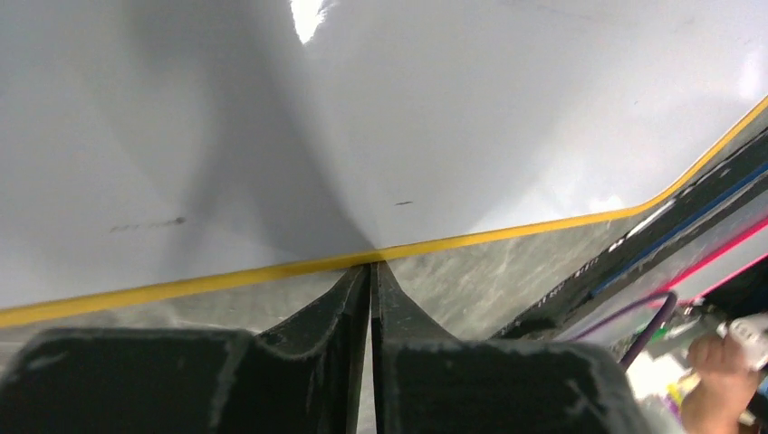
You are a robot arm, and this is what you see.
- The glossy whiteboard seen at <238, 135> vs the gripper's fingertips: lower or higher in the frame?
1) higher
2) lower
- 1
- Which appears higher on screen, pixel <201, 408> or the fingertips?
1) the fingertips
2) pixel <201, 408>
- 1
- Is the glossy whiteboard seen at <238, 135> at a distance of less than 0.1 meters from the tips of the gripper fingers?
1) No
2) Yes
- 2
